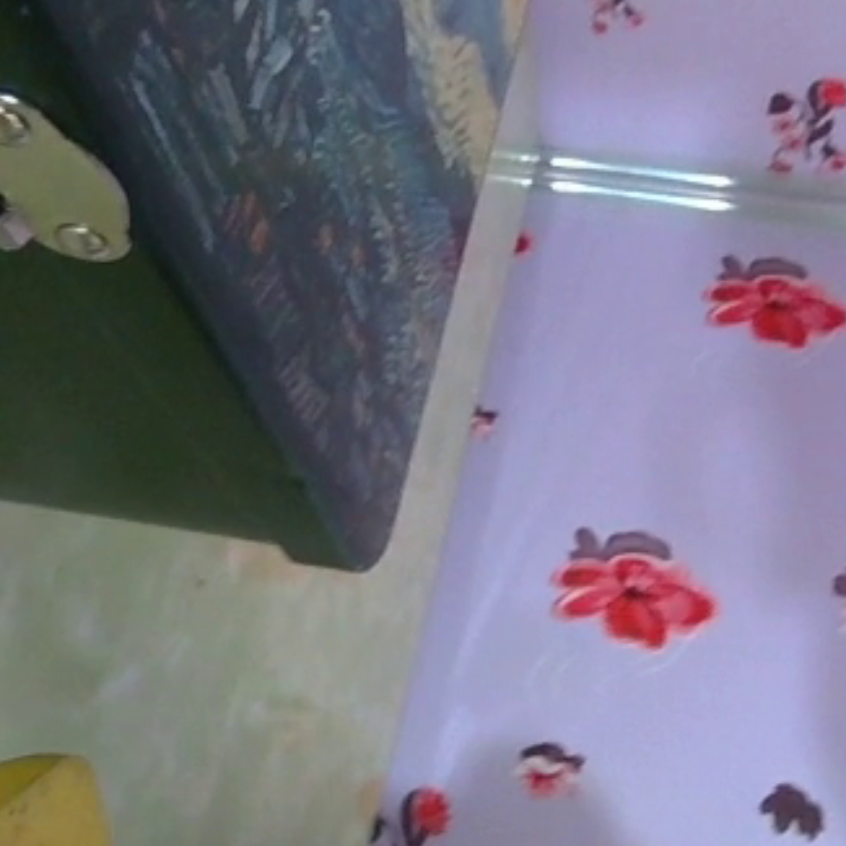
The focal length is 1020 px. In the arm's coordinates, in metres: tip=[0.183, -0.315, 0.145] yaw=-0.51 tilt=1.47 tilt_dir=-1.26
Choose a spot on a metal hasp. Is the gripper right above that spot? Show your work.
Metal hasp: pixel (14, 172)
Where the gripper would land: left of the picture
Error right in the picture ~ 0.040 m
Error up in the picture ~ 0.021 m
Picture right, in the arm's axes = (cos(yaw), sin(yaw)) = (cos(-0.51), sin(-0.51)) = (0.873, -0.488)
Picture up, in the arm's axes = (-sin(yaw), cos(yaw)) = (0.488, 0.873)
Move = error right * picture right + error up * picture up = 0.040 * (0.873, -0.488) + 0.021 * (0.488, 0.873) = (0.045, -0.001) m
New position = tip + move = (0.183, -0.315) + (0.045, -0.001) = (0.228, -0.316) m
Length of the move = sqrt(0.045**2 + (-0.001)**2) = 0.045 m
Lined up (within 0.02 m)? 0.045 >= 0.02, so no
